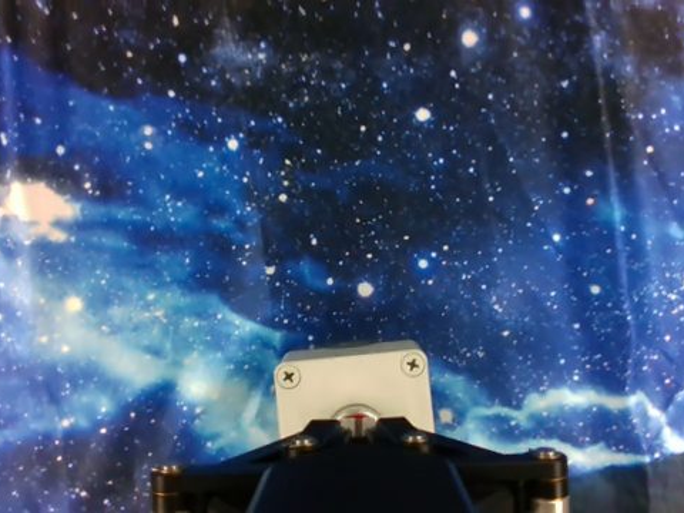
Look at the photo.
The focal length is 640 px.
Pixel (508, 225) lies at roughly 367 mm from the camera.
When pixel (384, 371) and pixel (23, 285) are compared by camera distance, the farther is pixel (23, 285).
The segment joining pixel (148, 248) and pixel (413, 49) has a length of 189 mm.
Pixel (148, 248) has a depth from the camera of 369 mm.
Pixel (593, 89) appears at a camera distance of 365 mm.
